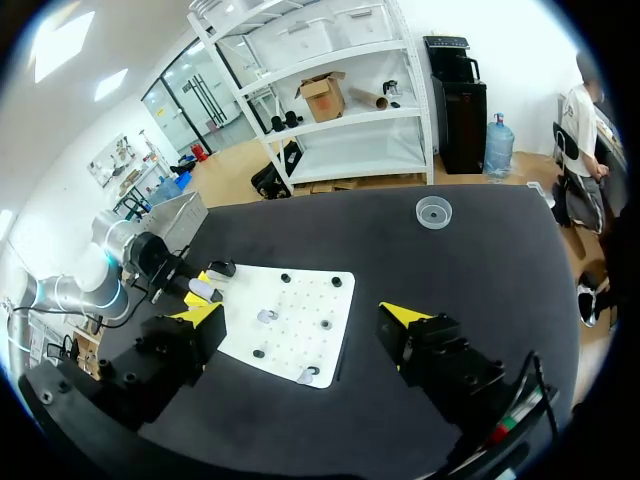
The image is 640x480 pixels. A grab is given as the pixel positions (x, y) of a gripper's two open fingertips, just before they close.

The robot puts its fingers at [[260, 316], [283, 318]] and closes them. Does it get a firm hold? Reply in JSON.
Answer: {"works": true}

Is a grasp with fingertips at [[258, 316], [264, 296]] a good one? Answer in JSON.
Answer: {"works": false, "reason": "misses"}

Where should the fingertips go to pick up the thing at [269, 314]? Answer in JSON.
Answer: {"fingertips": [[269, 330], [274, 308]]}

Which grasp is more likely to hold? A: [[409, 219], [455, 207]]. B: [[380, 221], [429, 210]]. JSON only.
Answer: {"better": "A", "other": "slips"}

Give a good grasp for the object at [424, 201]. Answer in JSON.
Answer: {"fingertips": [[410, 210], [457, 216]]}

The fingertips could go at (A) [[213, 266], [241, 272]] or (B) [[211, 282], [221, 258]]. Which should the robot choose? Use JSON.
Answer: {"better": "A", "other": "blocked"}

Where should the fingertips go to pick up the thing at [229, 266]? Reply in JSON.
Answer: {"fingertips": [[230, 283], [238, 259]]}

